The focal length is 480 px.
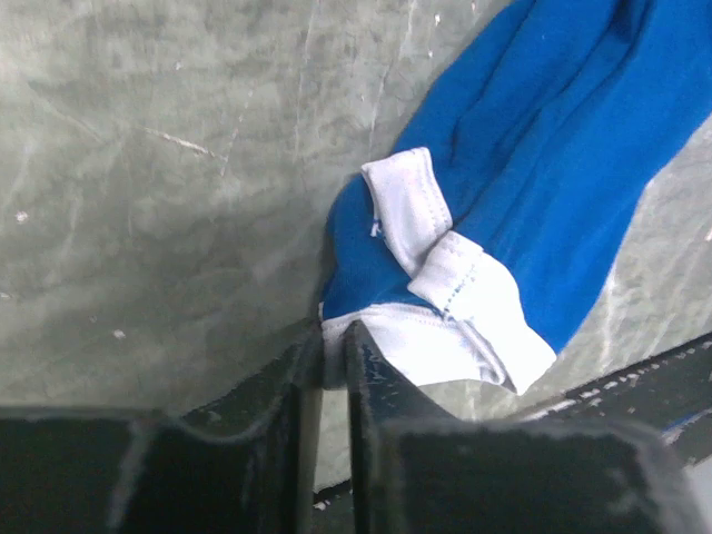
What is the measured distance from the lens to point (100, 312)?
11.8 centimetres

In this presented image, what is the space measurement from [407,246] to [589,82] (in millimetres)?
79

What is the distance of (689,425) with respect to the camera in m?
0.34

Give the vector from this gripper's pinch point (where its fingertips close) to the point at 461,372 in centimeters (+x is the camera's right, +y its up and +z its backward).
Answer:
(4.0, -1.5, -0.3)

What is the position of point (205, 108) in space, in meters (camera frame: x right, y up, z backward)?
(-0.036, 0.038, -0.114)

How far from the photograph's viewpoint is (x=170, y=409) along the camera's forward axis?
0.14 meters

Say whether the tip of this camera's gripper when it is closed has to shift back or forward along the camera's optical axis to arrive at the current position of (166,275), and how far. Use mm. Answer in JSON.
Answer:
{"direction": "back", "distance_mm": 26}

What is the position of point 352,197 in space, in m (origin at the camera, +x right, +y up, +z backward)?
(-0.001, 0.020, -0.137)

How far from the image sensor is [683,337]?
292mm

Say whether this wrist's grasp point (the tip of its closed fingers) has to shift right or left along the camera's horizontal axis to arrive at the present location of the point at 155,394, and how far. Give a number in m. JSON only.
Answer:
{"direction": "left", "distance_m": 0.049}

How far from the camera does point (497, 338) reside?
5.52 inches

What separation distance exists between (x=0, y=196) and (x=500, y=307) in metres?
0.12

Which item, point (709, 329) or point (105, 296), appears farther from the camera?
point (709, 329)

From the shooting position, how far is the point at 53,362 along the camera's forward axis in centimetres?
11.7

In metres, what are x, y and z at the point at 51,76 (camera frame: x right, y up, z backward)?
(-0.062, 0.039, -0.097)

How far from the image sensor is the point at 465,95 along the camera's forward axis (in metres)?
0.14

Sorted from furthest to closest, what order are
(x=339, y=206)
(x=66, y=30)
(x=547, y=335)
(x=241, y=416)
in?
1. (x=547, y=335)
2. (x=339, y=206)
3. (x=66, y=30)
4. (x=241, y=416)

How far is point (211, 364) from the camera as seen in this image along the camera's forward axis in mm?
139

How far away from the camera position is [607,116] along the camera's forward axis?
151mm

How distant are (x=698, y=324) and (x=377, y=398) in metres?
0.30

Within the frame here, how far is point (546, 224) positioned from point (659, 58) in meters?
0.07

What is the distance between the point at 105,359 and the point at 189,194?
48 mm

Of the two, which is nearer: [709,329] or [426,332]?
[426,332]

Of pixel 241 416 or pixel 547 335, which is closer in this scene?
pixel 241 416

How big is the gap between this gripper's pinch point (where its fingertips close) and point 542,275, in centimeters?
7.0

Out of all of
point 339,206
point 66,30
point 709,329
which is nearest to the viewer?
point 66,30
